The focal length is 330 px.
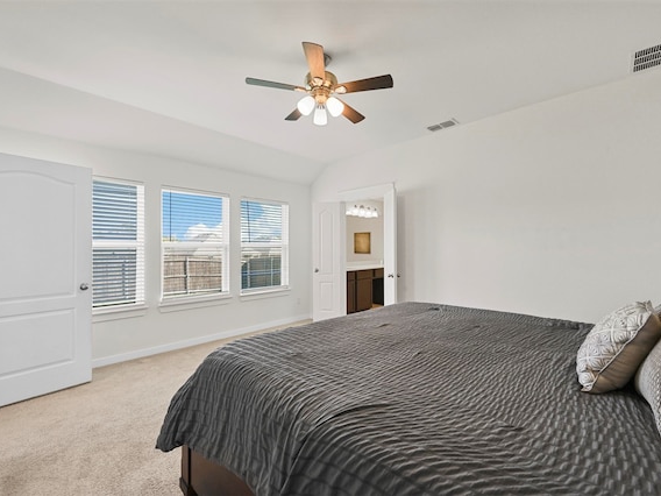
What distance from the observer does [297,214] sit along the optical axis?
18.8ft

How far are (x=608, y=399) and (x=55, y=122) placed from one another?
4.45m

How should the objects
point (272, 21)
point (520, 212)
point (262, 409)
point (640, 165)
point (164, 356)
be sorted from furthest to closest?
point (164, 356)
point (520, 212)
point (640, 165)
point (272, 21)
point (262, 409)

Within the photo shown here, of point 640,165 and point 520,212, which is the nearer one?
point 640,165

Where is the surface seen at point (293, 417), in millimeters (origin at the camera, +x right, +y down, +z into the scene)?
(-114, 533, 1046)

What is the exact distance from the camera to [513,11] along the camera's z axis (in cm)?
196

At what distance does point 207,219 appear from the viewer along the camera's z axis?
15.3 ft

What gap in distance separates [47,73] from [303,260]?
156 inches

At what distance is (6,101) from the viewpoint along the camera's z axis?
2.87m

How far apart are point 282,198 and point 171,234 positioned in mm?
1847

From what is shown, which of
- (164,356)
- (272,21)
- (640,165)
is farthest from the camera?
(164,356)

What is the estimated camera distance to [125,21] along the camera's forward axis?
2.06 metres

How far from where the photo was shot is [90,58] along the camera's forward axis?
2425mm

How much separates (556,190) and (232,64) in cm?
309

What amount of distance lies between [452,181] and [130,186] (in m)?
3.79

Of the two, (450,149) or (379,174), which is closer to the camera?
(450,149)

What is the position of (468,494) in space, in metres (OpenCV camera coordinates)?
(0.28, 0.50, 0.67)

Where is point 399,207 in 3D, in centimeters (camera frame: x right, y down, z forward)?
(92, -53, 438)

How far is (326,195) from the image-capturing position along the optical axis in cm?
552

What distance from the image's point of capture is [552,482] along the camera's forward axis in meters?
0.68

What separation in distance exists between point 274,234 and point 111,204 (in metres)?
2.32

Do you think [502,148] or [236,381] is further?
[502,148]

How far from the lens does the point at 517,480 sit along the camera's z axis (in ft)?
2.26
